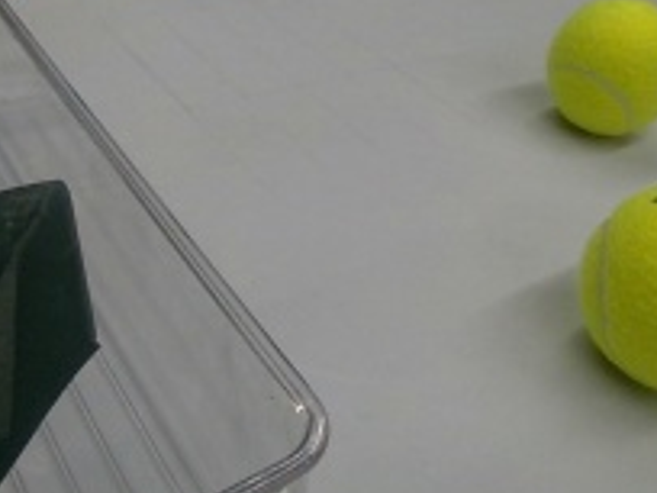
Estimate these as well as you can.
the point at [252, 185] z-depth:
28.2 cm
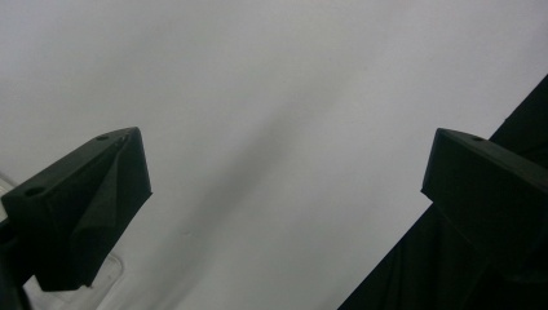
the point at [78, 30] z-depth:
14.8 cm
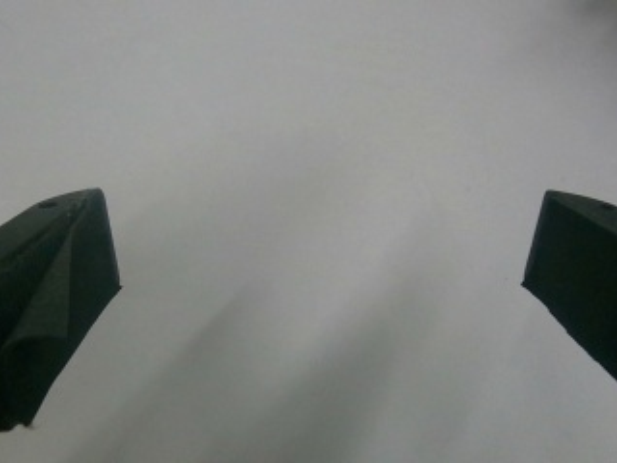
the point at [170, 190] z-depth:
14.2 cm
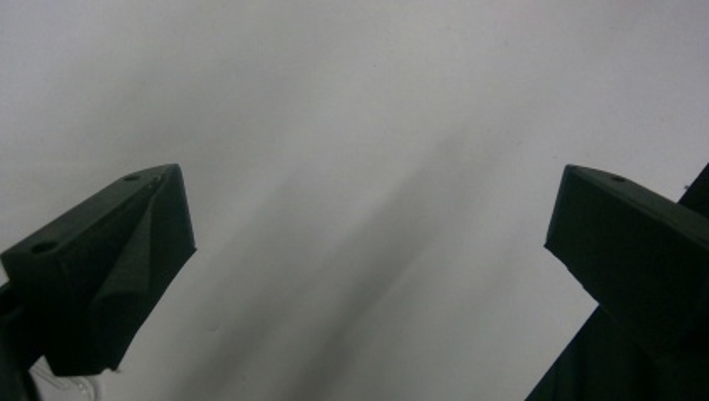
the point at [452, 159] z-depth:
13.7 cm
